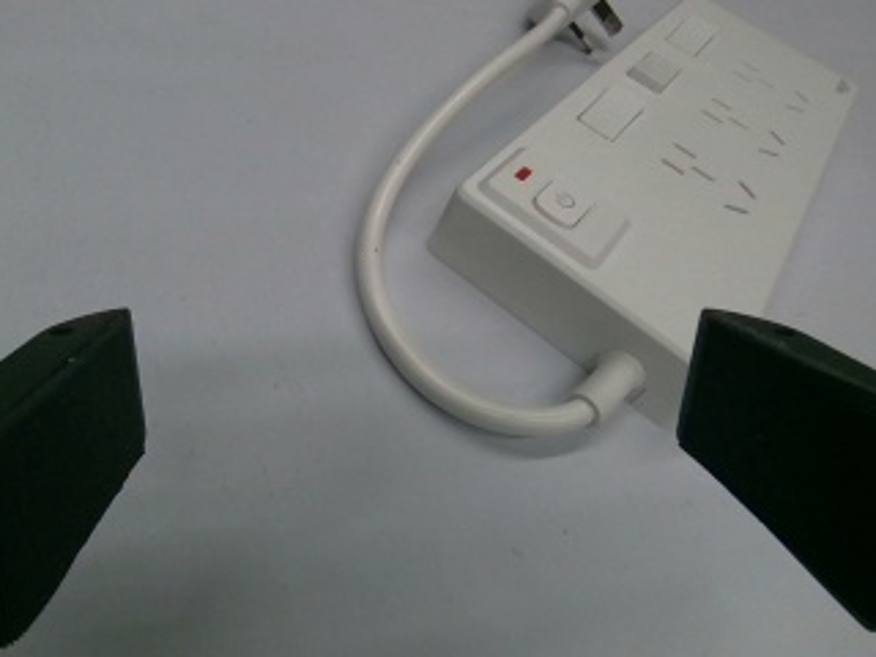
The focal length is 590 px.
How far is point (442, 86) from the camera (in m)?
0.23
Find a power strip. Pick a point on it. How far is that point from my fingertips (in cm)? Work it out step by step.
Where the fingertips would meet: at (426, 362), depth: about 11.2 cm
Power strip: at (620, 225), depth: about 16.4 cm
Ahead = object depth - fingertip depth = 16.4 - 11.2 = 5.2 cm
Right of the fingertips: about 5.9 cm
Down from the fingertips: about -3.5 cm
Distance = sqrt(ahead^2 + right^2 + down^2) = sqrt(5.2^2 + 5.9^2 + (-3.5)^2) = 8.6 cm
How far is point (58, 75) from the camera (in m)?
0.18
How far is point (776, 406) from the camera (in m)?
0.08
